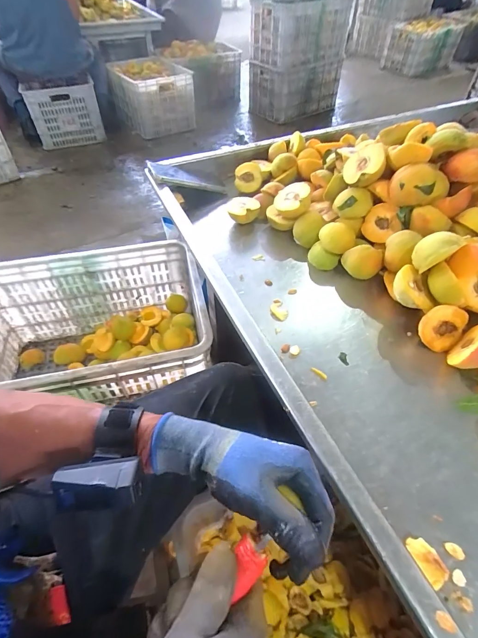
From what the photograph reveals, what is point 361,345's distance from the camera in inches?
17.93

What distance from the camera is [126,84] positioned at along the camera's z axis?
1801mm

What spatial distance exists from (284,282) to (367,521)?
1.177 ft

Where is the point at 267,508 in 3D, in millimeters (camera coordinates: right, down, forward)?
(19, 133, 228)

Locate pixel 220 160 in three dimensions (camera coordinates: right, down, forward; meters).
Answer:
(-0.043, -0.347, 0.750)

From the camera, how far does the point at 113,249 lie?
0.807 meters

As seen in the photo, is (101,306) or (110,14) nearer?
(101,306)

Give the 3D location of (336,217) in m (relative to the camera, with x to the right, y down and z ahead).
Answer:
(0.167, -0.173, 0.586)

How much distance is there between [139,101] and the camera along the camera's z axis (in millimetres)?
1869

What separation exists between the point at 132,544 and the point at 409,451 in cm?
31.4

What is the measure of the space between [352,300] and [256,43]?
7.430 feet

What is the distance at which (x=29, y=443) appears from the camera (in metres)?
0.277

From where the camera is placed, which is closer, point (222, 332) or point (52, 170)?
point (222, 332)

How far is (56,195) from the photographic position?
1.463m

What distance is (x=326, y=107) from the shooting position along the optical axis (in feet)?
7.809

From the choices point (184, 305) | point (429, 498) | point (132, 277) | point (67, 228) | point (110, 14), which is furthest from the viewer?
point (110, 14)

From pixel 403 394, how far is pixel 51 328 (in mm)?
889

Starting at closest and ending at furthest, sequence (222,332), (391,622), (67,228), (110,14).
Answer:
(391,622) → (222,332) → (67,228) → (110,14)

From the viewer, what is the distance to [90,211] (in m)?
1.470

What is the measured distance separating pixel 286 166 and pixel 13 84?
172.3cm

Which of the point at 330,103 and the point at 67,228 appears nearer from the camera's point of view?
the point at 67,228

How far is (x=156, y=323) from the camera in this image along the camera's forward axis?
34.98 inches

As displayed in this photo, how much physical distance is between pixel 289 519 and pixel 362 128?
36.51 inches
